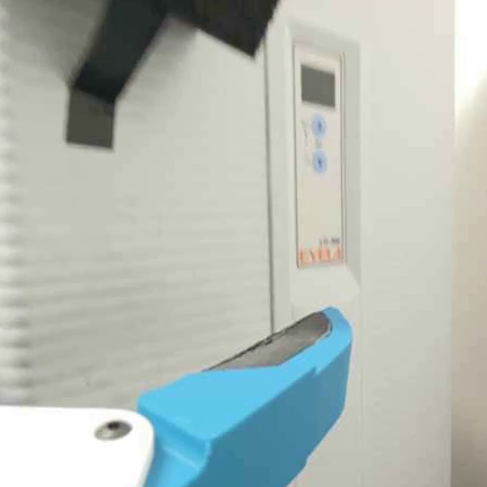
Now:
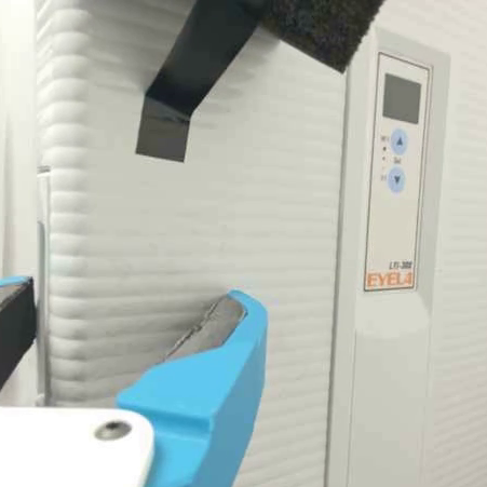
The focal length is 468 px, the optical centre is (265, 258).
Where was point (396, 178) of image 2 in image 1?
[319, 161]
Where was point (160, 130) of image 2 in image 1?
[86, 120]
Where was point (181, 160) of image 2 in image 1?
[110, 149]
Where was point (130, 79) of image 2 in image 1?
[51, 72]
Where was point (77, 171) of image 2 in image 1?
[7, 162]
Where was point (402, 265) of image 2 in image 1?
[331, 241]
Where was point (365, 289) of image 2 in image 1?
[298, 265]
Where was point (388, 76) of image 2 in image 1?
[303, 65]
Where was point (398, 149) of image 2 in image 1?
[319, 134]
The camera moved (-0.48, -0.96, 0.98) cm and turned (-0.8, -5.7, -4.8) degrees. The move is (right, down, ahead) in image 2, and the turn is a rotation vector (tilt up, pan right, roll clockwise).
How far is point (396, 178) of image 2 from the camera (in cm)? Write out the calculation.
Same point in image 1: (319, 161)
Lens distortion: small
Without the rotation = (319, 161) rotated by (0.8, 5.7, 4.8) degrees = (376, 159)
Shift in x = 376 - 396 = -20 px
Pixels from centre = 376 - 265 = 111 px
Depth = (focal length * move right - pixels from centre * move ahead) / shift = (468 * (-0.48) - 111 * 0.98) / (-20) = (-224.64 - 108.78) / (-20) = -333.42 / (-20) = 16.7 cm
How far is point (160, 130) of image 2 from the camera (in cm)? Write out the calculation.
Same point in image 1: (86, 120)
Lens distortion: small
Without the rotation = (86, 120) rotated by (0.8, 5.7, 4.8) degrees = (149, 105)
Shift in y = 105 - 130 = -25 px
Pixels from centre = 105 - 258 = -153 px
Depth = (focal length * move down - pixels from centre * move ahead) / shift = (468 * (-0.96) - (-153) * 0.98) / (-25) = (-449.28 - (-149.94)) / (-25) = -299.34 / (-25) = 12.0 cm
